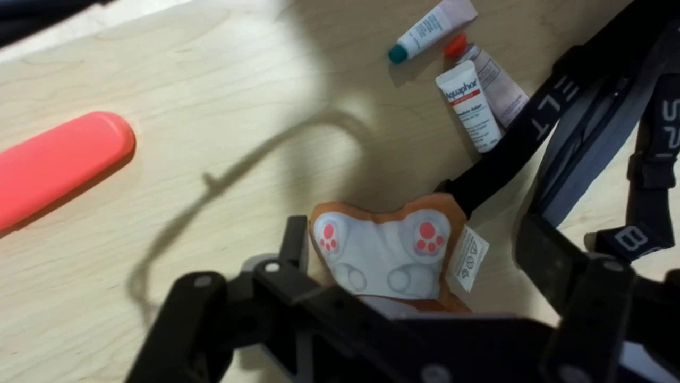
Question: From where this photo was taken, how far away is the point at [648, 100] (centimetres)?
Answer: approx. 29.2 centimetres

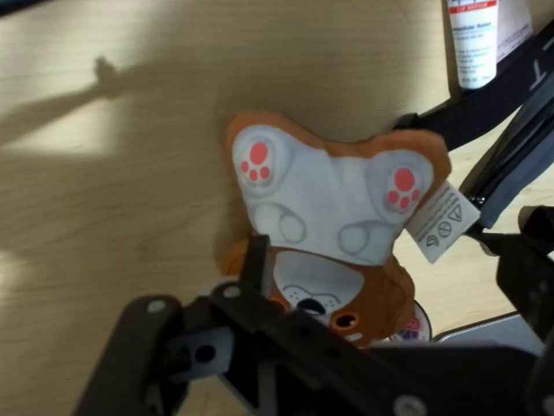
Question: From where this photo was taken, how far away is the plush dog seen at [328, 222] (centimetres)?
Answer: approx. 18.3 centimetres

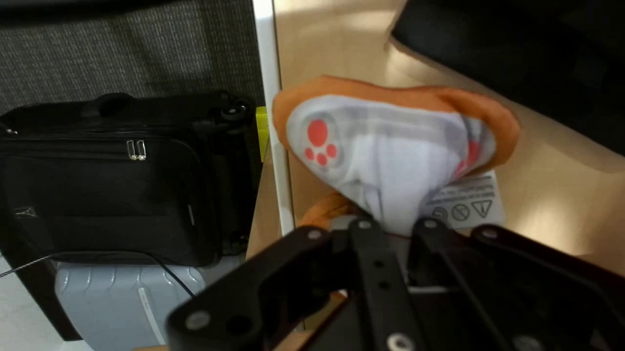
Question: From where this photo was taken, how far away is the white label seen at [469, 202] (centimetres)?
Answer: approx. 15.1 centimetres

